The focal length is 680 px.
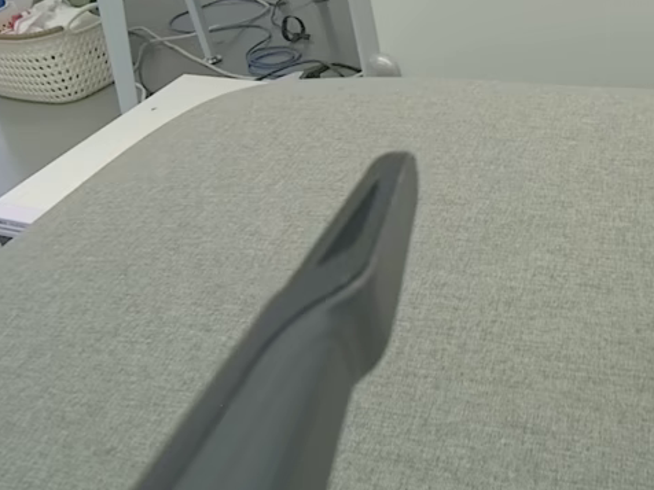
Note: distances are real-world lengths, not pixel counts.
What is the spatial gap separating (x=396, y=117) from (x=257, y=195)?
0.10 meters

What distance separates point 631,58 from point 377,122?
0.35m

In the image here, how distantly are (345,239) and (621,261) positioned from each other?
0.22 metres

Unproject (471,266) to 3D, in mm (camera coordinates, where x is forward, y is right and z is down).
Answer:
(298, 63, 11)

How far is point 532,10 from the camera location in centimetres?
64.0

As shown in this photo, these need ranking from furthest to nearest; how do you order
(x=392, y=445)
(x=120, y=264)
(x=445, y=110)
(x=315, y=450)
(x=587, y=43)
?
(x=587, y=43), (x=445, y=110), (x=120, y=264), (x=392, y=445), (x=315, y=450)

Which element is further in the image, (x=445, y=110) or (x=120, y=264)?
(x=445, y=110)

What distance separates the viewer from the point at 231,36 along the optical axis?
1593mm

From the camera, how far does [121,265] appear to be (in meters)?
0.37

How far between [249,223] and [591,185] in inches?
6.96

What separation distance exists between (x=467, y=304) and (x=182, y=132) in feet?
0.92

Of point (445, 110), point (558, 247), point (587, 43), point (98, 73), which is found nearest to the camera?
point (558, 247)

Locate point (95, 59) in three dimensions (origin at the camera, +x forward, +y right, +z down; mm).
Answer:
(1434, -445, -370)

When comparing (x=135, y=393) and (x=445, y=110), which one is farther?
(x=445, y=110)

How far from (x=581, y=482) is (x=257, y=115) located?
33.6cm

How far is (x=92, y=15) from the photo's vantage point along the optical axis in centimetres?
140.4

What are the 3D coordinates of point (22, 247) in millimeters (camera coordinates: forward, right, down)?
(426, -161, -2)

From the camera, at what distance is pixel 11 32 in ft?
4.60

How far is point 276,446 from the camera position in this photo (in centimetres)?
6.9

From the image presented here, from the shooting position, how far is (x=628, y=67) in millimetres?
624

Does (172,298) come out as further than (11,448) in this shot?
Yes

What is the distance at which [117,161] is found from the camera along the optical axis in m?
0.50

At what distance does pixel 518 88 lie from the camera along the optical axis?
44.1cm
